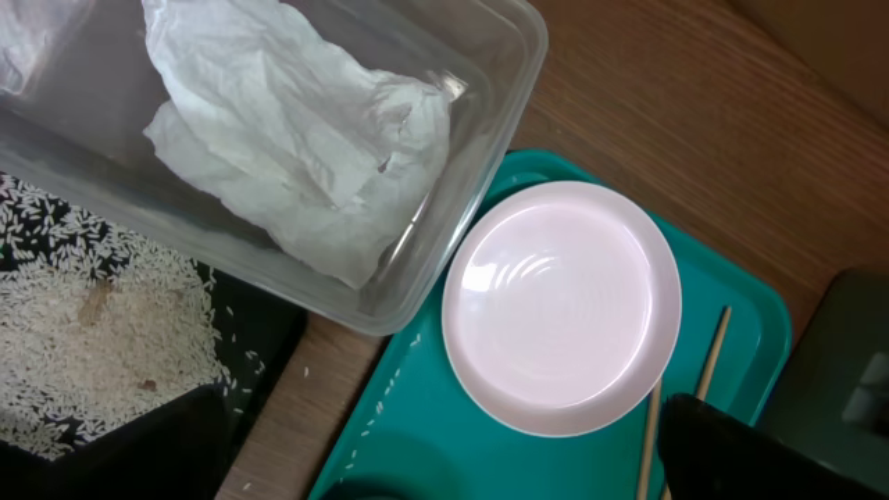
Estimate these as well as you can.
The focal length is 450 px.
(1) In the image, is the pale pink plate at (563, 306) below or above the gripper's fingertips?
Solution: Above.
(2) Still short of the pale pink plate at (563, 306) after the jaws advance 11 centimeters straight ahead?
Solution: Yes.
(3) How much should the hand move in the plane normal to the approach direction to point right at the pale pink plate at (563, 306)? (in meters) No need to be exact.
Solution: Right: 0.09 meters, down: 0.12 meters.
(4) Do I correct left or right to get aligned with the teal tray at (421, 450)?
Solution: Left.
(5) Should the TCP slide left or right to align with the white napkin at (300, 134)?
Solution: Left.
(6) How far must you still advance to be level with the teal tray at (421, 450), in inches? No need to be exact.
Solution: 6 inches.
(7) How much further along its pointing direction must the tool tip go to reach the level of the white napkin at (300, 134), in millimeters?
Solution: 182 millimeters.
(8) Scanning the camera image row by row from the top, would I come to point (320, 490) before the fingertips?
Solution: No.
